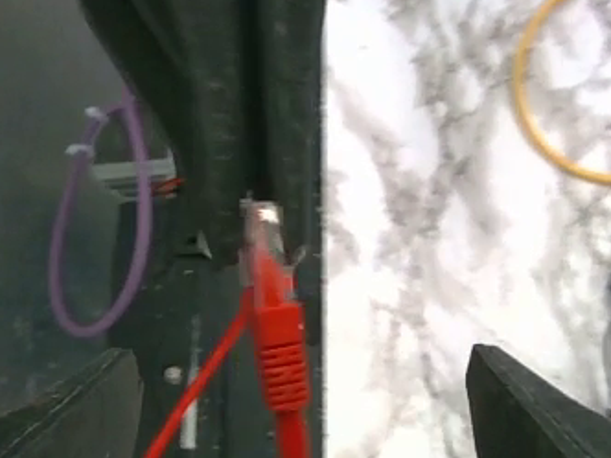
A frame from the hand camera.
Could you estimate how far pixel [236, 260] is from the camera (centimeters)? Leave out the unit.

14.7

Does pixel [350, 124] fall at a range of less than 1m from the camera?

yes

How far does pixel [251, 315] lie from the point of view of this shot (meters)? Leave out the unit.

0.148

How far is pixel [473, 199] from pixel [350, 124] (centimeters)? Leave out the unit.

11.1

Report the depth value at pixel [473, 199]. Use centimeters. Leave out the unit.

51.3

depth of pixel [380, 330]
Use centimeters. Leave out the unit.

47.9

